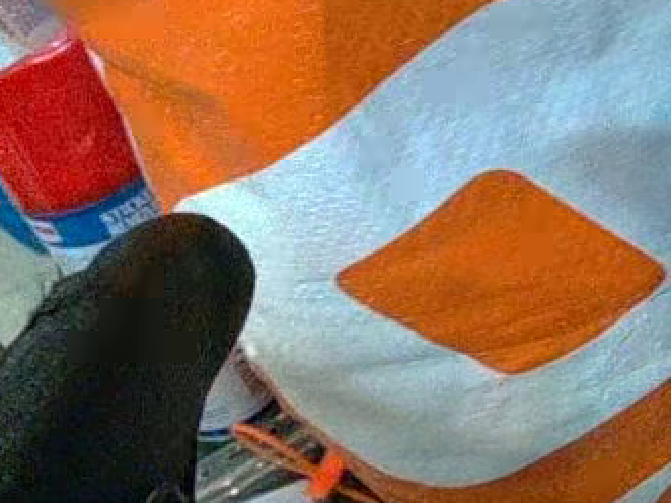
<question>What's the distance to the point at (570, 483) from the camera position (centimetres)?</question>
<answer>Roughly 24.6 cm from the viewpoint.</answer>
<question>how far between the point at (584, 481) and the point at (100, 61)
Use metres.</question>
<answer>That's roughly 0.179 m.</answer>
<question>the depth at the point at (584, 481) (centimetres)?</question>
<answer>About 24.7 cm from the camera.</answer>
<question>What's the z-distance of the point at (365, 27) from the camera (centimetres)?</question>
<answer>Estimated at 15.6 cm.</answer>
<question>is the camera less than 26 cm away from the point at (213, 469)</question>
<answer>No.</answer>
